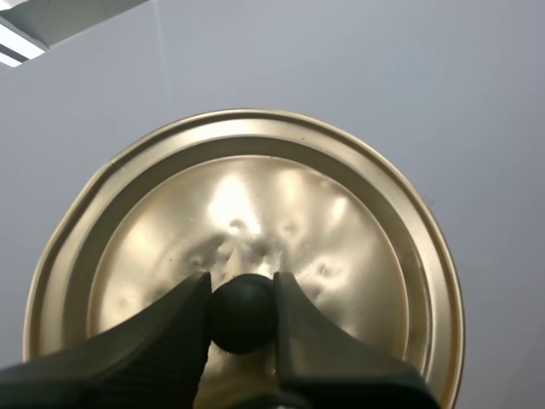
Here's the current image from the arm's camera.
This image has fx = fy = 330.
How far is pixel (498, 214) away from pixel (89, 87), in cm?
It's about 31.8 centimeters.
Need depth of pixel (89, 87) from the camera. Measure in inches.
10.2 inches.
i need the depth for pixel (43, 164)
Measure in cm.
About 24.7 centimeters.
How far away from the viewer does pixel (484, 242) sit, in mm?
Looks like 220 millimeters.
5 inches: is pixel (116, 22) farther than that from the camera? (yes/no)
yes
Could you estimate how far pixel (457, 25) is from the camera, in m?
I'd estimate 0.253 meters.
